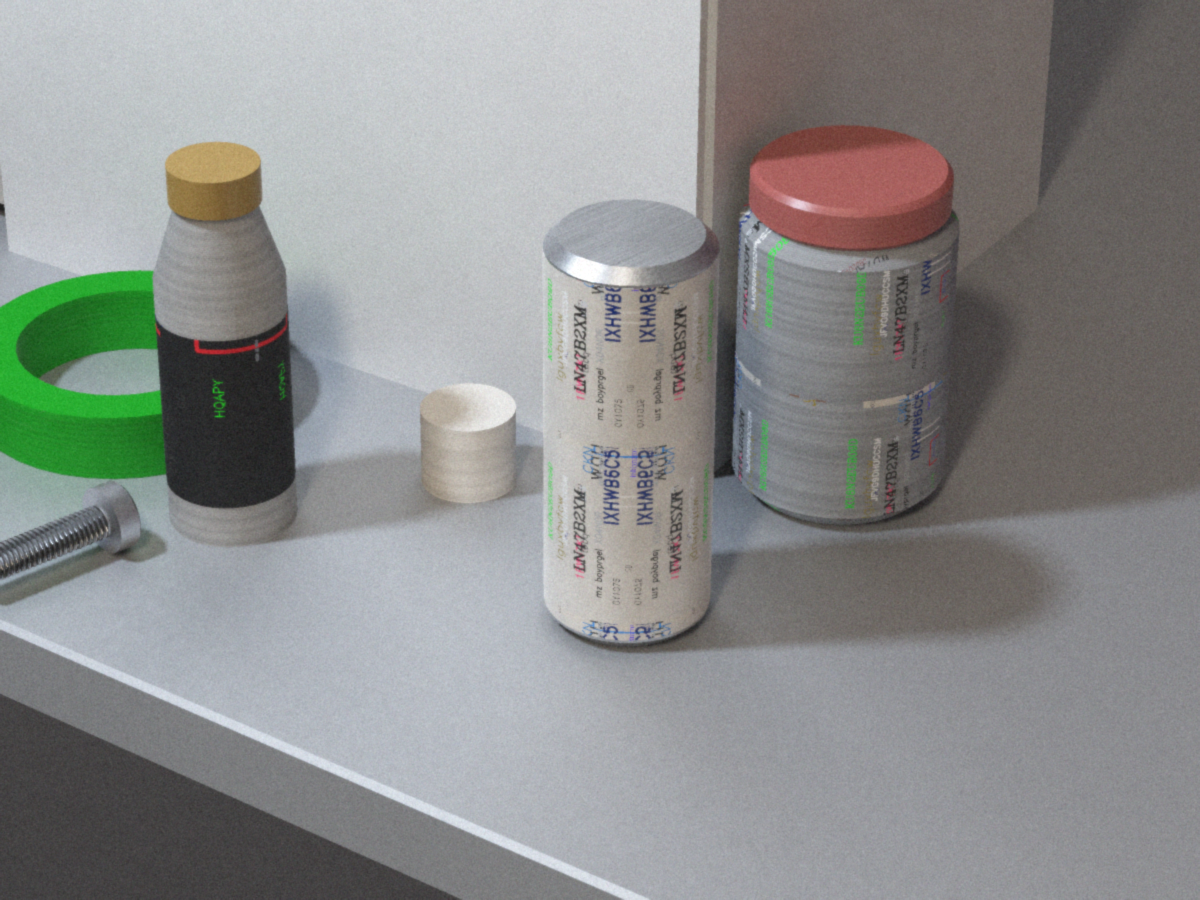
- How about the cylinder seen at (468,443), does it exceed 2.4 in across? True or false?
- False.
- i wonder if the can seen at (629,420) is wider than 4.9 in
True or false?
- False.
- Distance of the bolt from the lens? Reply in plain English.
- Roughly 42.8 in from the viewpoint.
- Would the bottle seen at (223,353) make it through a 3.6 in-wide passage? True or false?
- True.
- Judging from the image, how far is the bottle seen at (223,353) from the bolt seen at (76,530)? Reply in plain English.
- Around 3.1 in.
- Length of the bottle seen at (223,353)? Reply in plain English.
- Probably 5.3 in.
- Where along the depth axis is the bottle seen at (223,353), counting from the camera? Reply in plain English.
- Maybe 42.0 in.
